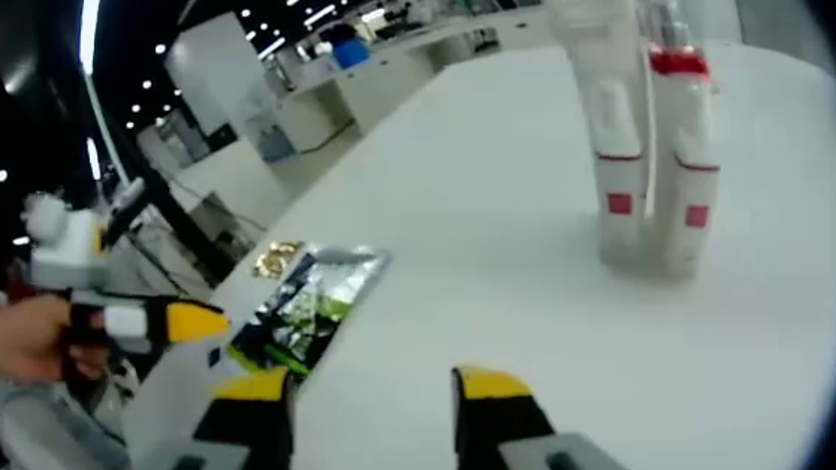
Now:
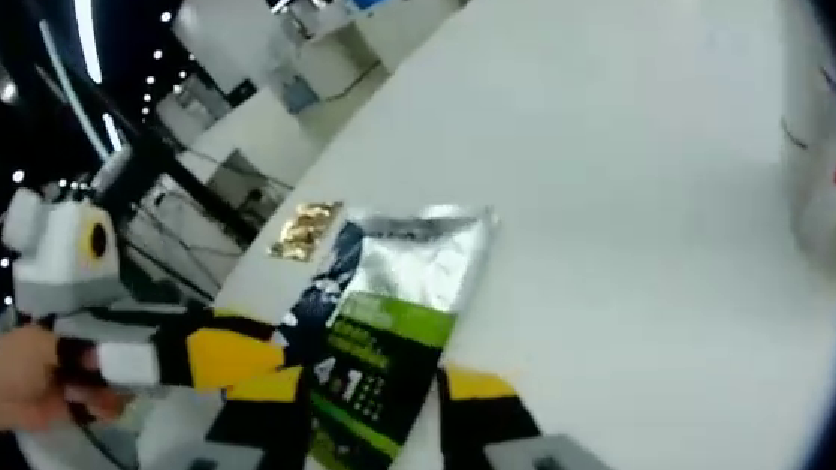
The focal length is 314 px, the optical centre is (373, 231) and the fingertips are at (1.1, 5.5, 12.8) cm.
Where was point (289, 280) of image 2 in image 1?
[264, 291]
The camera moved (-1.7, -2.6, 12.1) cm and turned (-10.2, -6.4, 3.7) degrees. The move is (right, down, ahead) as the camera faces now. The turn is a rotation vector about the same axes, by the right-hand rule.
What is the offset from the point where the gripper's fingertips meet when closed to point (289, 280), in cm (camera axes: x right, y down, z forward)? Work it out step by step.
In image 1: (264, 291)
Lens distortion: small
Corrected for the turn = (264, 291) rotated by (10.2, 6.4, -3.7) degrees = (306, 239)
Shift in y = 239 - 280 = -41 px
Pixels from centre = 239 - 231 = 8 px
Depth = (focal length × move down - pixels from centre × move ahead) / shift = (314 × (-2.6) - 8 × 12.1) / (-41) = (-816.4 - 96.8) / (-41) = -913.2 / (-41) = 22.3 cm
Right of the camera ≈ -6.2 cm
Down from the camera ≈ 3.6 cm
Offset = (right, down, depth) - fingertips = (-6.2, 3.6, 22.3) - (1.1, 5.5, 12.8) = (-7.3, -1.9, 9.5) cm
Between the fingers? no
